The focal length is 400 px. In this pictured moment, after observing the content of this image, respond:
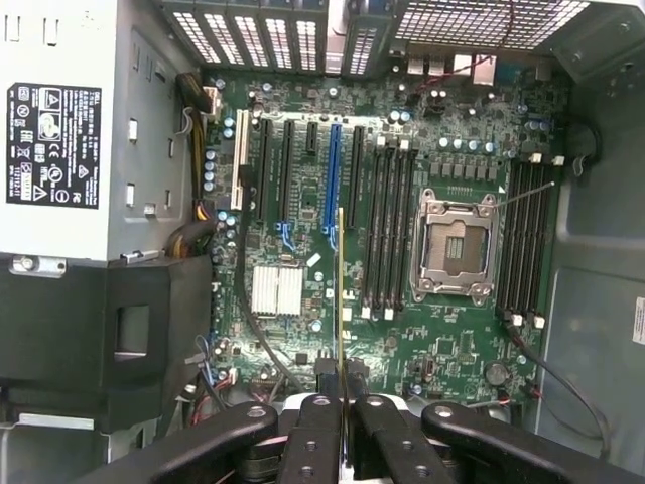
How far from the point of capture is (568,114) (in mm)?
354

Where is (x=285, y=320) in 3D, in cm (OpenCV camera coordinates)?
(-3.3, 6.7, 36.6)

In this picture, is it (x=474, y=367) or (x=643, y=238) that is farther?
(x=474, y=367)

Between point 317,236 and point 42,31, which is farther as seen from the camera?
point 317,236

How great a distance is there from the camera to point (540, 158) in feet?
1.12

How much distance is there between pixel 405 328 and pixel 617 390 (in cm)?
16.1

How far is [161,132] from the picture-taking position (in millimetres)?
279

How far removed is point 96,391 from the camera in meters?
0.22

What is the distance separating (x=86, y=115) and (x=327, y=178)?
0.20 meters

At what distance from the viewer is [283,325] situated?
1.202ft

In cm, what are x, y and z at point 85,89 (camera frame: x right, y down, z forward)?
(-12.6, -8.4, 21.0)

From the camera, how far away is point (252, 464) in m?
0.09

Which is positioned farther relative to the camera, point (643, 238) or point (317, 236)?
point (317, 236)

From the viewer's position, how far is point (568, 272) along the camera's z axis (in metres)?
0.34

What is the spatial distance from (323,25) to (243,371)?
294mm

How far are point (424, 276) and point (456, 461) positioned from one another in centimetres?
27.1

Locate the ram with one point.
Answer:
(342, 292)

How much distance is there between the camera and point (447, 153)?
356mm

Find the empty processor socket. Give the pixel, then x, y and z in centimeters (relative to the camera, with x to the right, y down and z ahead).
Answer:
(454, 247), at (12.1, 0.0, 36.1)
